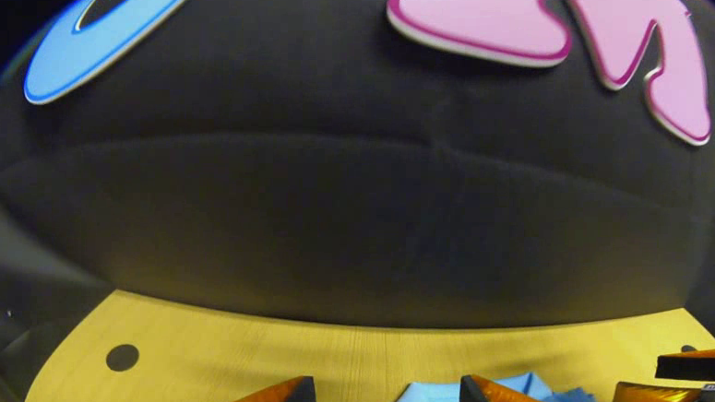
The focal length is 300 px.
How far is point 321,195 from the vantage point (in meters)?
0.203

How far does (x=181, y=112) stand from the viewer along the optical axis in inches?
6.73

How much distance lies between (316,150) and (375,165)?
0.039 m

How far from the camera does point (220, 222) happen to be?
22.4 cm

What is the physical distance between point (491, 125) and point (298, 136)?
0.387 ft

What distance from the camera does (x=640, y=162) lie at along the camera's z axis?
158 mm

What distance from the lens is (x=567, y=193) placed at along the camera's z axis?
0.182 m

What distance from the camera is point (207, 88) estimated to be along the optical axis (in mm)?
163

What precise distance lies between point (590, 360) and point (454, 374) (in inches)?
7.20

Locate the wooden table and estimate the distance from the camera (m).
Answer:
(216, 355), 0.255 m

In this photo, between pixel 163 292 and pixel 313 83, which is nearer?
pixel 313 83

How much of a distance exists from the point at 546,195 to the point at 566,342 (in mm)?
245

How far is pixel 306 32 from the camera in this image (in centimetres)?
14.6

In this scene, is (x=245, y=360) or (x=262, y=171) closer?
(x=262, y=171)

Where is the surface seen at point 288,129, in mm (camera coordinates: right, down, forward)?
(-43, -51, 179)

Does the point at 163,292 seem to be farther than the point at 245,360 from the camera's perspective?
Yes

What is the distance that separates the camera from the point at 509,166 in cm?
17.8

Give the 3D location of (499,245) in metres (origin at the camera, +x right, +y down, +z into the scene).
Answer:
(0.111, 0.037, 0.213)
